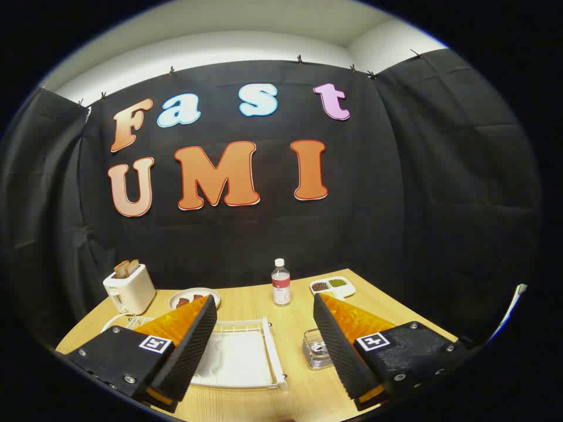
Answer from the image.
(1) If I'm looking through this camera, how far away is the toaster at pixel (129, 288) in mm? No need to be exact. Format: JSON
Solution: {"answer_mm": 410}
(2) If I'm looking through this camera, how far away is the dish rack at pixel (241, 356) in mm? No need to be exact. Format: JSON
Solution: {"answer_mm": 315}
(3) How far back from the lens is the spot at (133, 184) in mm? No need to be exact. Format: JSON
Solution: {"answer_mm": 664}
(4) Find how much deeper the bottle at pixel (281, 282) is than the basket at pixel (315, 350) in this image. I need it in mm. No need to be exact. Format: JSON
Solution: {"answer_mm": 255}
